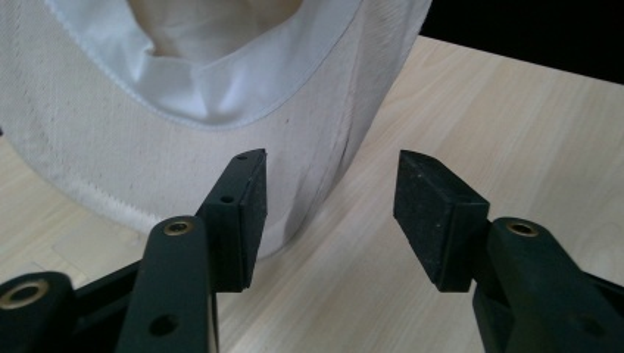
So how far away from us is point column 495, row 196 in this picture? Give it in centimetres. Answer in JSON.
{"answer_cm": 24.4}
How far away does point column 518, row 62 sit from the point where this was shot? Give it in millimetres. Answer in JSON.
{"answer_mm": 341}
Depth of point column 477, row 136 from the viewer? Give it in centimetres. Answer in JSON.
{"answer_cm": 28.3}
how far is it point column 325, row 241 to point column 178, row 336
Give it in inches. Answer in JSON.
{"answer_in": 7.6}
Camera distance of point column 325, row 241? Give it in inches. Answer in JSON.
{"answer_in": 9.3}
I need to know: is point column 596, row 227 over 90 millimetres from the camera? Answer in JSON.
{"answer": true}
